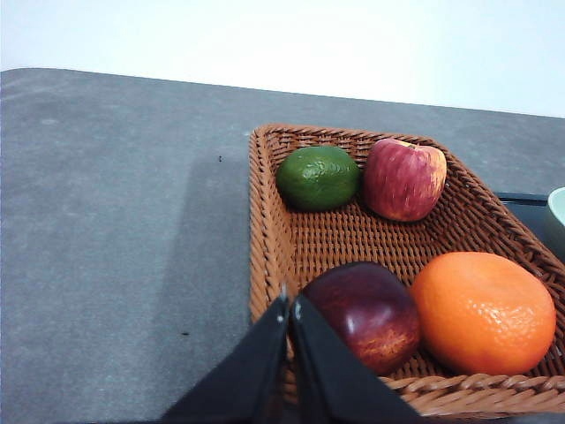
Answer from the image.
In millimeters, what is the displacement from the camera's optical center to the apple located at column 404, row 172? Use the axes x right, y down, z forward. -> (92, -32, 333)
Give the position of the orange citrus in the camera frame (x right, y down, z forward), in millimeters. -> (99, 52, 209)
